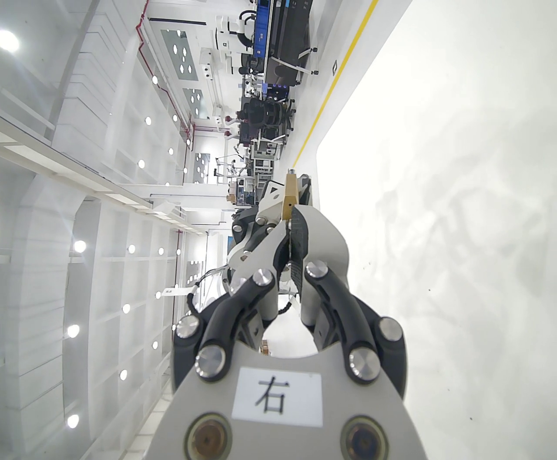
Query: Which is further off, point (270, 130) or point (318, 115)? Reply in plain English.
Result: I think point (270, 130).
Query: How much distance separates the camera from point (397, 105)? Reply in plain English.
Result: Maybe 0.29 m.
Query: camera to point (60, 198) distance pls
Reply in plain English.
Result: Estimated at 2.83 m.
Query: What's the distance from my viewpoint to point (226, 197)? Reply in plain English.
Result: I'd say 5.96 m.
